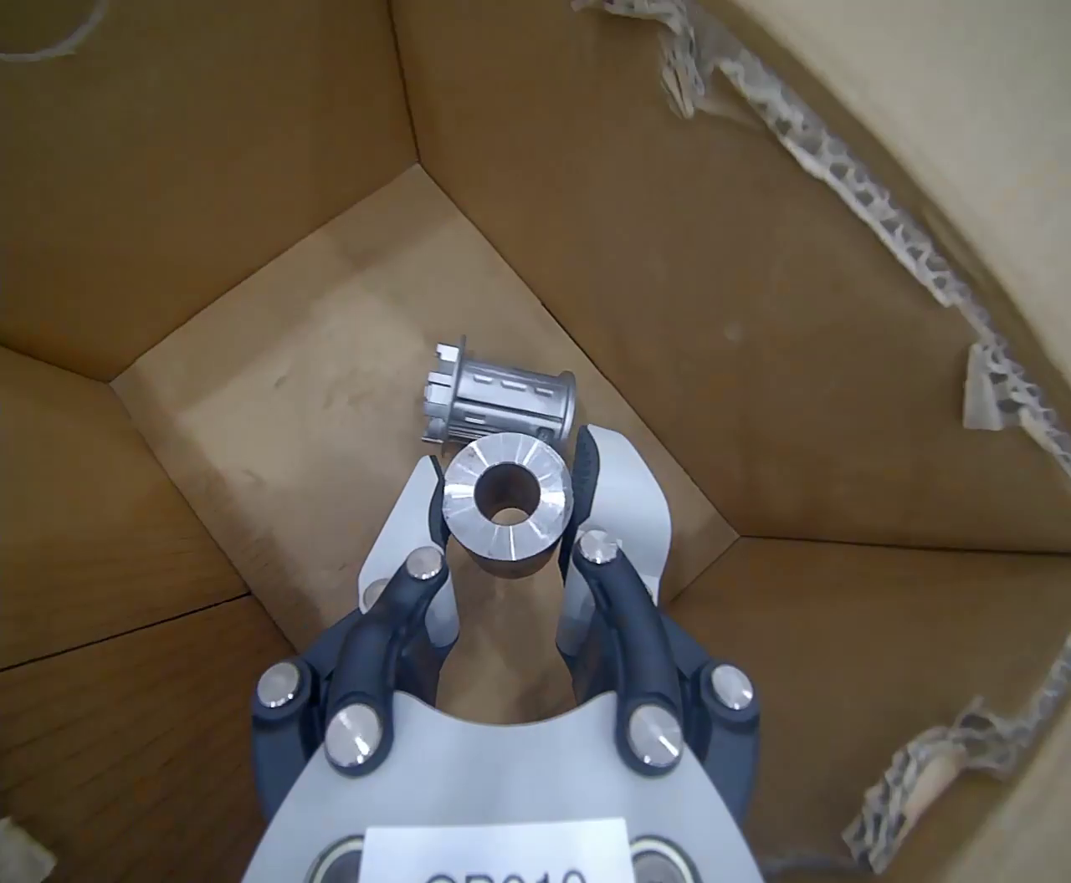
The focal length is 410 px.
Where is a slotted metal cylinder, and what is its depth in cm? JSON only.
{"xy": [501, 405], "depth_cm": 17.4}
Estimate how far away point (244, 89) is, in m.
0.15
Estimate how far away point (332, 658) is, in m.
0.08
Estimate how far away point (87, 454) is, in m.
0.16
